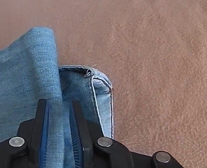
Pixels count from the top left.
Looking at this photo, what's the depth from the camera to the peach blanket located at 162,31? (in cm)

It's 21.5 cm away.

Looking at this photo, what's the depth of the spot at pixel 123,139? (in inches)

7.2 in or so.

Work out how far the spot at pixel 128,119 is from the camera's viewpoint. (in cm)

It's roughly 18.9 cm from the lens.

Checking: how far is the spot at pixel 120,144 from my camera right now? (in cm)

About 8.5 cm from the camera.

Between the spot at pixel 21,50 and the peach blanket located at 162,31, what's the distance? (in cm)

15.6 cm or so.

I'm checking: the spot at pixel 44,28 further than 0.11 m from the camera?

Yep.

